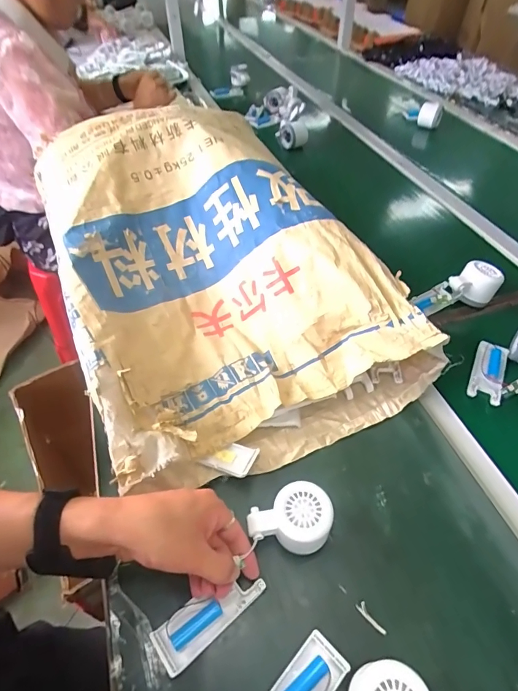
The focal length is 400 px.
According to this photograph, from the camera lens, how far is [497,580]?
1.270ft

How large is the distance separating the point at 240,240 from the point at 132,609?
447 millimetres

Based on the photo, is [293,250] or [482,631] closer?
[482,631]

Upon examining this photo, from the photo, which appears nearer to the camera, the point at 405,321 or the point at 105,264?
the point at 405,321

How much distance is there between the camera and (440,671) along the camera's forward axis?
0.345 meters

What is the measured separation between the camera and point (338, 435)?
49.3cm

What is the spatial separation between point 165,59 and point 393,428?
5.683 feet

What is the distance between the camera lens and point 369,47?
1.799 m

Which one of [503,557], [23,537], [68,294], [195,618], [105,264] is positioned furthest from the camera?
[105,264]

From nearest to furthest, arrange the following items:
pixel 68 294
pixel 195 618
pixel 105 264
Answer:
pixel 195 618 < pixel 68 294 < pixel 105 264

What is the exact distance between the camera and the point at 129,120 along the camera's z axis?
684mm

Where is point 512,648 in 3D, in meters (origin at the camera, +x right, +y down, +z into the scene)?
(0.224, 0.268, 0.352)

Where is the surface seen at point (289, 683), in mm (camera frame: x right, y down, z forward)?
(26, 285, 335)

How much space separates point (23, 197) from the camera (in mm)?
1082

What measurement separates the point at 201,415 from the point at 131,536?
0.609 feet

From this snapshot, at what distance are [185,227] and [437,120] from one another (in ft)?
3.203

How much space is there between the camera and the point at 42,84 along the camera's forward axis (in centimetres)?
91.6

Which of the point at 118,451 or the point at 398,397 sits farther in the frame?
the point at 398,397

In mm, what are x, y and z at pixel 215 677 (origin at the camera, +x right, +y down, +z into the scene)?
(-38, 287, 344)

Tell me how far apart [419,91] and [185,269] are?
4.388 feet

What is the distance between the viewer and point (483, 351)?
575 mm

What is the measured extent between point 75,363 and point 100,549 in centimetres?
61.0

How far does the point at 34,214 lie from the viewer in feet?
3.639
